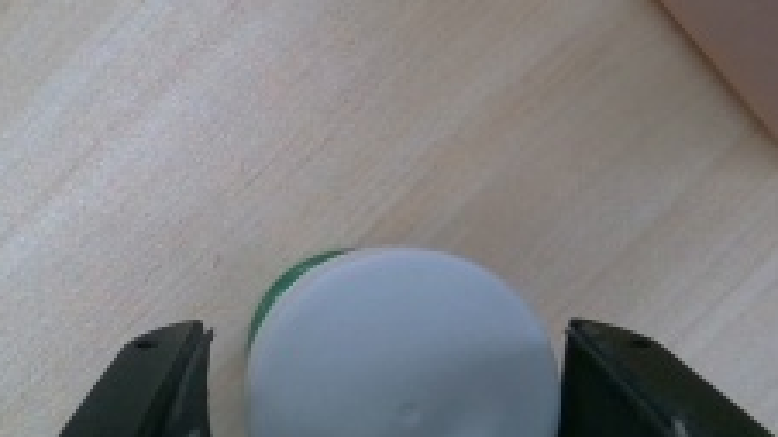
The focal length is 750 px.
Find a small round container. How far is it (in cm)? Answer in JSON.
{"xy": [401, 359], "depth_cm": 9.2}
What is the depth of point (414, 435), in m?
0.092
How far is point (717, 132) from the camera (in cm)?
15.1
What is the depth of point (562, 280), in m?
0.152
